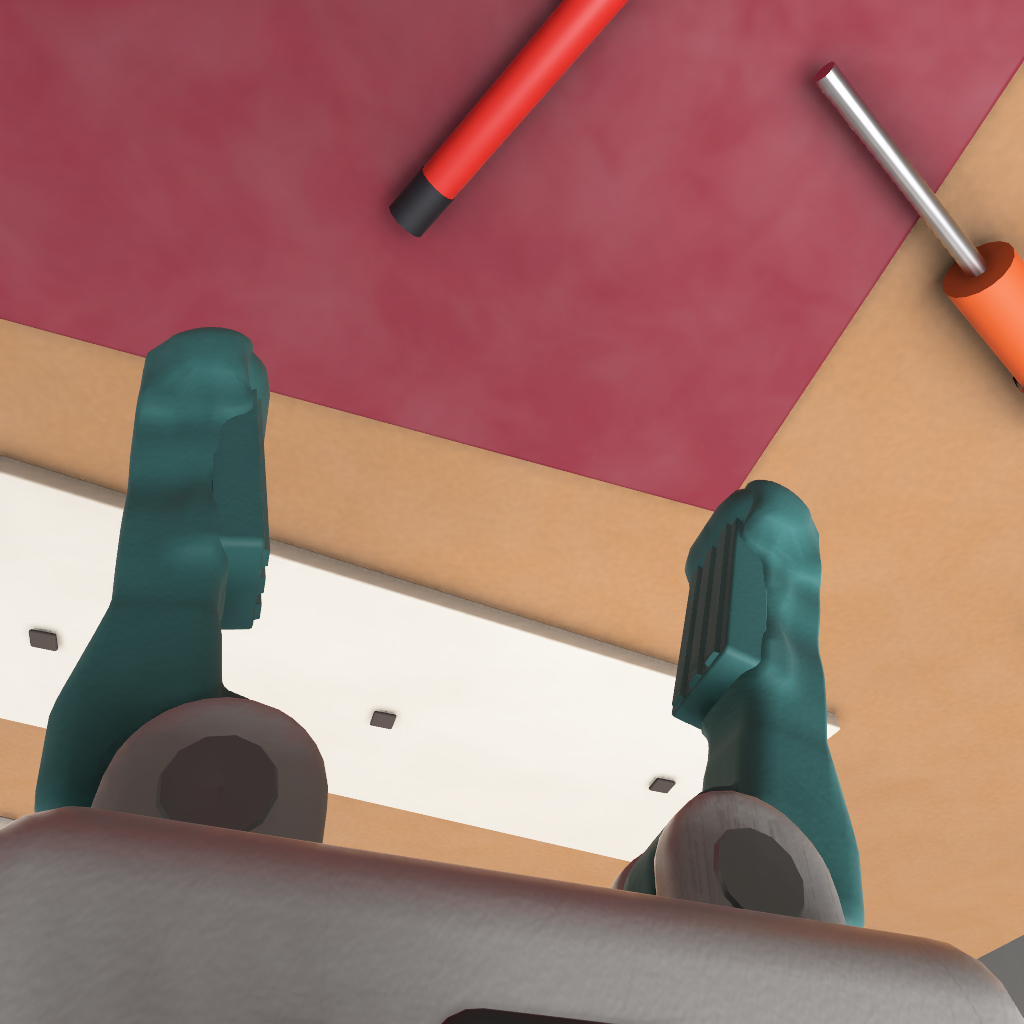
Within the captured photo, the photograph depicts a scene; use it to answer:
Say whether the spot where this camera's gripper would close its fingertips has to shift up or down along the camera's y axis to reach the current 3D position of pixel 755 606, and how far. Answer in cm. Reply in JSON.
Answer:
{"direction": "down", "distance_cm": 2.1}

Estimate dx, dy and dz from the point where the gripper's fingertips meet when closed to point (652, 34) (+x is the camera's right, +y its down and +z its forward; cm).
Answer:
(5.2, -16.1, 14.3)

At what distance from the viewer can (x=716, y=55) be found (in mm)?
269

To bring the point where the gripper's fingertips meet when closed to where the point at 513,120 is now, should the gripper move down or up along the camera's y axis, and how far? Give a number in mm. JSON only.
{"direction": "up", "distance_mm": 134}

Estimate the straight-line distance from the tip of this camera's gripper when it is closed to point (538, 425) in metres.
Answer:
0.252

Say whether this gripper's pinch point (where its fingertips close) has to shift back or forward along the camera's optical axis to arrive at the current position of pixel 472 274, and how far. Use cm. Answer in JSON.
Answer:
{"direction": "forward", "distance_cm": 20.0}

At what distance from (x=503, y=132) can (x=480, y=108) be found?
11 mm

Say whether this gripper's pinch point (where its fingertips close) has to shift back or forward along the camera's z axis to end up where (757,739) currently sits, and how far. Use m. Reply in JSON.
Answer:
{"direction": "back", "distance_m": 0.036}

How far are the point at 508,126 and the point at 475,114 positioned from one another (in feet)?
0.041

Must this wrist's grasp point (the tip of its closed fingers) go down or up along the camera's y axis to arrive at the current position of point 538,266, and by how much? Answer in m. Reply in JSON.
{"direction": "up", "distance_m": 0.097}

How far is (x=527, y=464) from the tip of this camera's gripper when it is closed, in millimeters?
275

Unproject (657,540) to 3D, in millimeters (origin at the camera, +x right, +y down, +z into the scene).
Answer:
(84, 16, 431)

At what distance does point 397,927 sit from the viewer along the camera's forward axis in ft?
0.144

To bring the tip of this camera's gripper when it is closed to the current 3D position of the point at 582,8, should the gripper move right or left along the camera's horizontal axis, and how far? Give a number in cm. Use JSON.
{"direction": "right", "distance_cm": 2.6}

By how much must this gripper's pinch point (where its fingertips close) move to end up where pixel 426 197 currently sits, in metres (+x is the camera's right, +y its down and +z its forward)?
(-0.030, -0.112, 0.163)

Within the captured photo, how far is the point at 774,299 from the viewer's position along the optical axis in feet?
1.077

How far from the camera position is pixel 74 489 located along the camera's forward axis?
1.309 ft

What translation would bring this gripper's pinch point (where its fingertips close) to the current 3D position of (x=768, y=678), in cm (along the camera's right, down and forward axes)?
(3.4, 2.9, -2.9)

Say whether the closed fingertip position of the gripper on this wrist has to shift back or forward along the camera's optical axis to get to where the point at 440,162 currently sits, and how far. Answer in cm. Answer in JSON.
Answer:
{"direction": "forward", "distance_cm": 15.7}

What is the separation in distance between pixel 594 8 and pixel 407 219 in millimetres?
97
